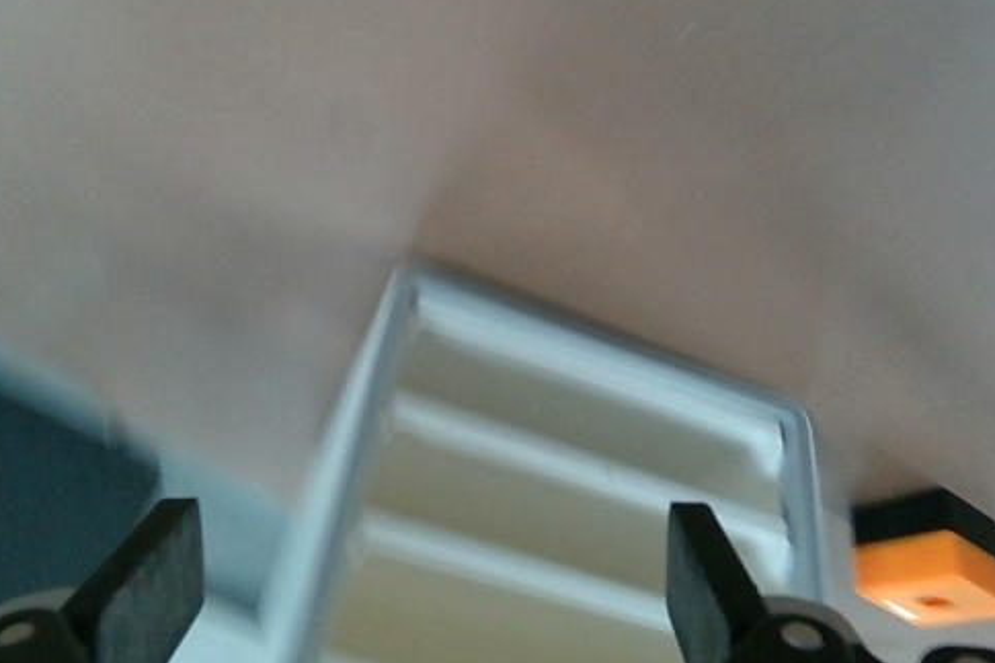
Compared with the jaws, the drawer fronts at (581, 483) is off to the right.
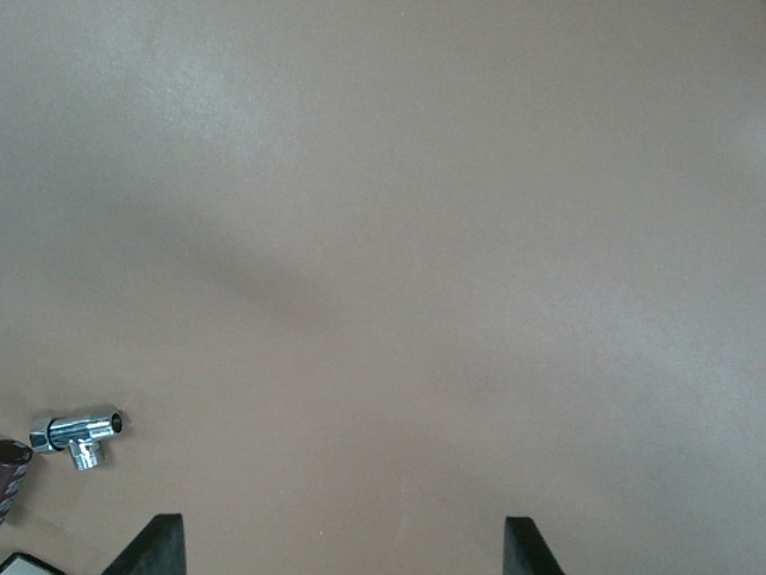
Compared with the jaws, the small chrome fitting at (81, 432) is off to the left.
